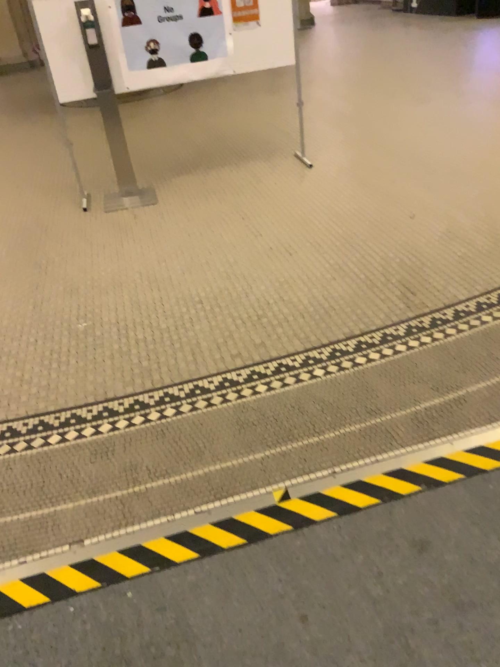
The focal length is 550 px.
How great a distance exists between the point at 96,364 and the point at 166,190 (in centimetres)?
243

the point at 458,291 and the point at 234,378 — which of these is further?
the point at 458,291

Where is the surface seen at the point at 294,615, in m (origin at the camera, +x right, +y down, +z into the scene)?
(0.12, 0.74, 1.42)

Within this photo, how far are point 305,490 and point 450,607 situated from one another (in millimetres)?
531

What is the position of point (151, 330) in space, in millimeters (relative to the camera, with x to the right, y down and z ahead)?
(-475, 22, 2680)

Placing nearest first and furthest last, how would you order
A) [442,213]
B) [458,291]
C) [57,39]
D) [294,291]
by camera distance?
[458,291], [294,291], [442,213], [57,39]

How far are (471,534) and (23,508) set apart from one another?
1.41m

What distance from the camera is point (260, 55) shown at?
4.16 metres

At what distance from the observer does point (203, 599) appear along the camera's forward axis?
1.49 m

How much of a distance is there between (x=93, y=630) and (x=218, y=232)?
8.64 ft

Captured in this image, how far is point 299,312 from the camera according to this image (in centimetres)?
267

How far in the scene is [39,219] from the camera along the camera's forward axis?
4.27m

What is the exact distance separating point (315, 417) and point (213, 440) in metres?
0.39

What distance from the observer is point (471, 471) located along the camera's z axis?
1738 mm

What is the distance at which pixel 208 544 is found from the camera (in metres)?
1.62

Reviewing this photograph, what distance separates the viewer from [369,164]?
176 inches

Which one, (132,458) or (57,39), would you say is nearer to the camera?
(132,458)

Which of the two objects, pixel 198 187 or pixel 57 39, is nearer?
pixel 57 39

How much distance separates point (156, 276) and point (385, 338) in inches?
55.6

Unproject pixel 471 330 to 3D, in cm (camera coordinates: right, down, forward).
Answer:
(97, 2, 240)

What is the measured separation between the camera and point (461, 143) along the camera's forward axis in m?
4.68

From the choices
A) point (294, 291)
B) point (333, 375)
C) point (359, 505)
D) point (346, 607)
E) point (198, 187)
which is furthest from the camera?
point (198, 187)

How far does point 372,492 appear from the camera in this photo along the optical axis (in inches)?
67.8
